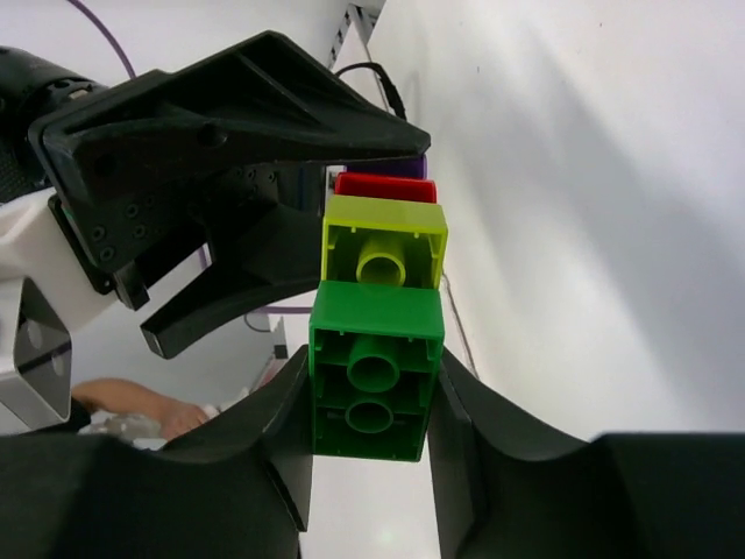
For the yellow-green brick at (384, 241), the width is 3.2 cm.
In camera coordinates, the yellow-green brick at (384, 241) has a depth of 12.2 cm.
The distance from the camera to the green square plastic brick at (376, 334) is 10.8 cm.
